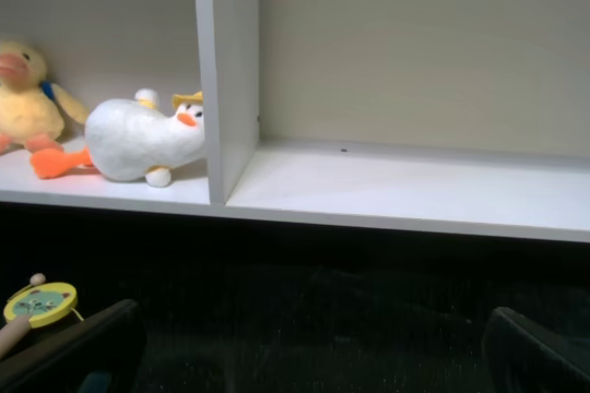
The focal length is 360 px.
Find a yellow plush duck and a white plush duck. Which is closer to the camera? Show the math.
Yellow plush duck: pixel (26, 120), depth ≈ 37.8 cm
White plush duck: pixel (143, 143), depth ≈ 31.4 cm
Comparison: 31.4 < 37.8
Closer: white plush duck
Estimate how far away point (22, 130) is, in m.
0.378
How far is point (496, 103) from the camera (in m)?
0.451
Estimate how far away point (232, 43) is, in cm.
30.5
